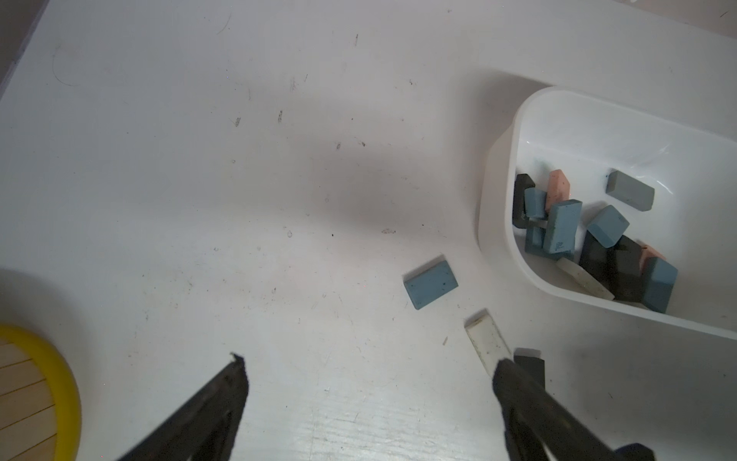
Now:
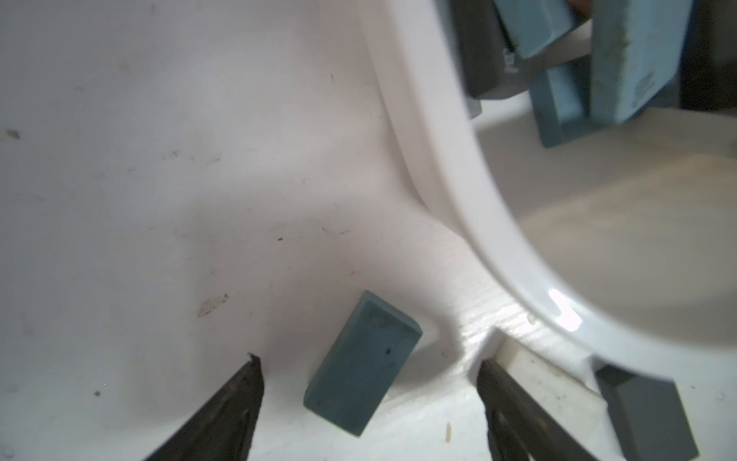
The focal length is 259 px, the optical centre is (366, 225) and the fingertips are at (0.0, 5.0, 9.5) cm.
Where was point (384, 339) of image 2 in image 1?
[444, 278]
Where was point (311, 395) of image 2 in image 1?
[408, 280]
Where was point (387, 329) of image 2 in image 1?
[447, 275]
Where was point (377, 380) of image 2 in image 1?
[435, 291]
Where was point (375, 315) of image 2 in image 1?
[446, 267]
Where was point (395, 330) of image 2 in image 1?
[450, 277]
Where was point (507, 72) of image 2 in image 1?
[521, 218]
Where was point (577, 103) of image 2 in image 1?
[540, 241]
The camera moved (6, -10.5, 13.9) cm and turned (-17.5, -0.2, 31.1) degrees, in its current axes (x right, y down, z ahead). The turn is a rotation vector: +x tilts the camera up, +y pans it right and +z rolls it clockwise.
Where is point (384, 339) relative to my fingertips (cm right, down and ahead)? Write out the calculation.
Match in image 1: (444, 278)
Lens distortion: small
Without the rotation = (444, 278) rotated by (17.5, 0.2, -31.1) degrees = (441, 153)
Shift in y = 153 - 339 = -186 px
Pixels from centre = 153 - 225 = -72 px
Depth = (focal length * move down - pixels from centre * move ahead) / shift = (259 * (-10.5) - (-72) * 13.9) / (-186) = (-2719.5 - (-1000.8)) / (-186) = -1718.7 / (-186) = 9.2 cm
Right of the camera ≈ 0.6 cm
Down from the camera ≈ 3.8 cm
From the fingertips = (right, down, depth) - fingertips = (0.6, 3.8, 9.2) - (0.0, 5.0, 9.5) = (0.6, -1.2, -0.3) cm
Between the fingers? maybe
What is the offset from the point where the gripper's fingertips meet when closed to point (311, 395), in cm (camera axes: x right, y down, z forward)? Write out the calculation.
Match in image 1: (408, 280)
Lens distortion: small
Without the rotation = (408, 280) rotated by (17.5, 0.2, -31.1) degrees = (410, 174)
Shift in y = 174 - 395 = -221 px
Pixels from centre = 174 - 225 = -51 px
Depth = (focal length * move down - pixels from centre * move ahead) / shift = (259 * (-10.5) - (-51) * 13.9) / (-221) = (-2719.5 - (-708.9)) / (-221) = -2010.6 / (-221) = 9.1 cm
Right of the camera ≈ -2.0 cm
Down from the camera ≈ 5.6 cm
From the fingertips = (right, down, depth) - fingertips = (-2.0, 5.6, 9.1) - (0.0, 5.0, 9.5) = (-2.0, 0.6, -0.4) cm
Between the fingers? yes
